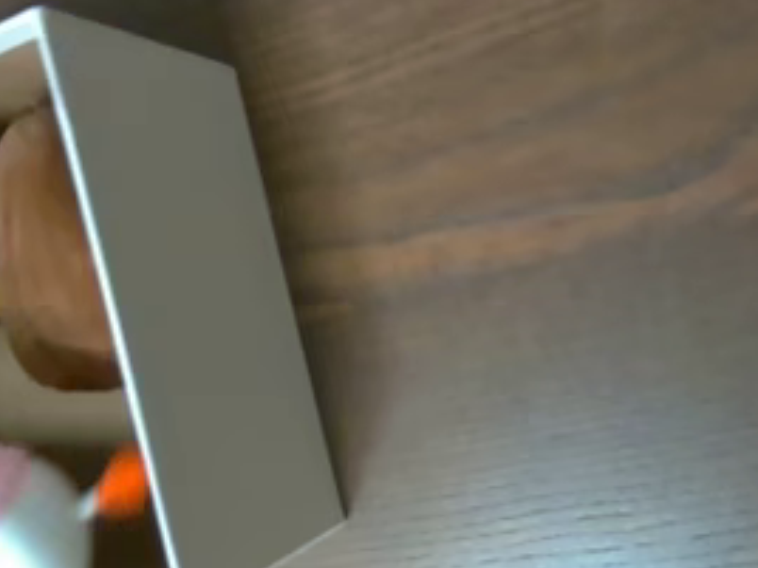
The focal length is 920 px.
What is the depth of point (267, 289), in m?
0.348
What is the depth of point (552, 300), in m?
0.326
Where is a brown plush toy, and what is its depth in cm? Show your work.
Pixel: (32, 233)
Endpoints: (5, 135), (69, 387)
Apparent size = √((69 - 5)² + (387 - 135)²) = 260 px
True size ≈ 8.7 cm
Distance = focal length × true size / apparent size = 920 × 8.7 / 260 = 30.8 cm
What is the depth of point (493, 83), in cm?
32.6
